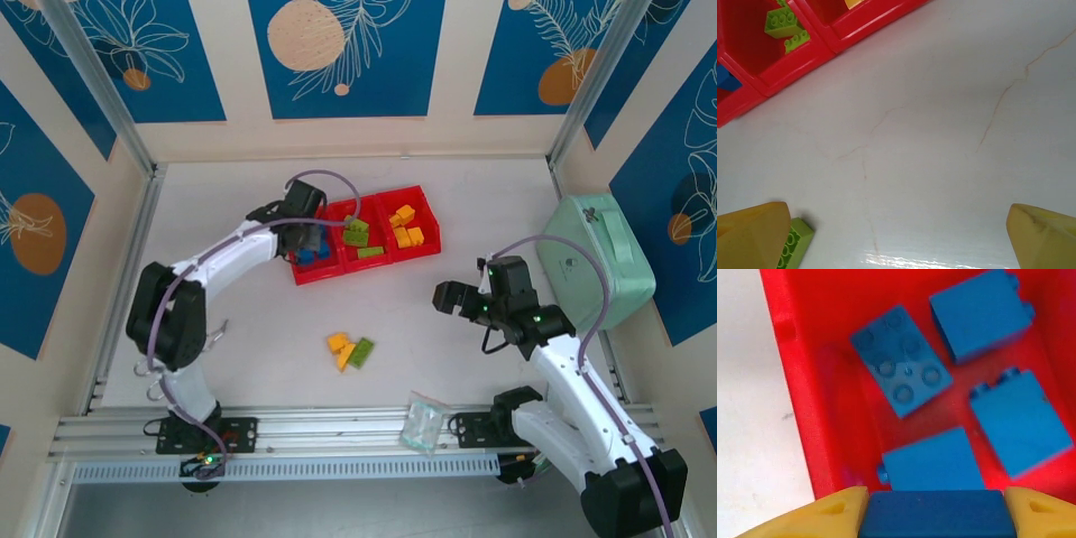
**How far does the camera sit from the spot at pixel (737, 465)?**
221 millimetres

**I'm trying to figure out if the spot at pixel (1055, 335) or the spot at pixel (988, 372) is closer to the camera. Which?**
the spot at pixel (1055, 335)

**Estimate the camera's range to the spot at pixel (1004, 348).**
201 millimetres

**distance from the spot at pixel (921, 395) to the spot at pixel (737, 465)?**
108 millimetres

